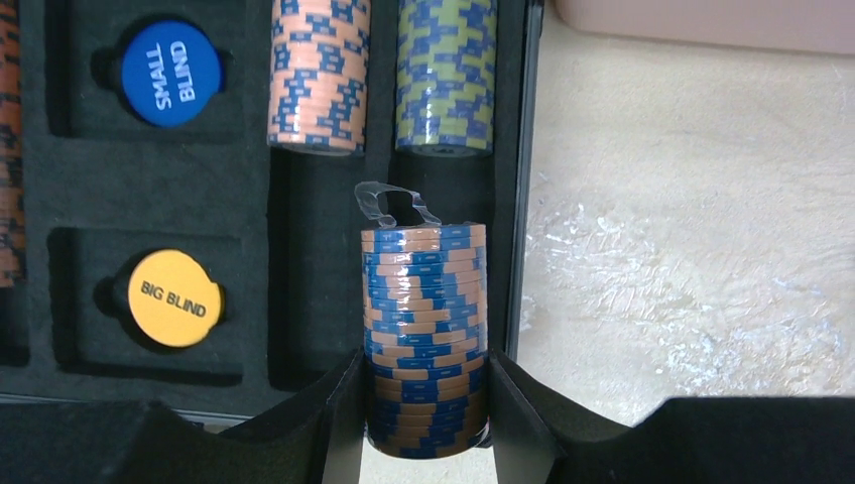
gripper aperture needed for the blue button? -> About 4.9 cm
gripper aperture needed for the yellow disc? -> About 4.8 cm
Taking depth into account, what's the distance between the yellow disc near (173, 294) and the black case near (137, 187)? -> About 5.4 cm
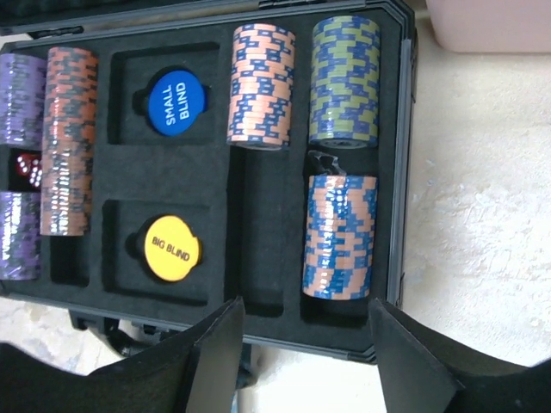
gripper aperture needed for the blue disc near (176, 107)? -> About 4.8 cm
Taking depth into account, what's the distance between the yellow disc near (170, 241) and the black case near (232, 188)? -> About 7.0 cm
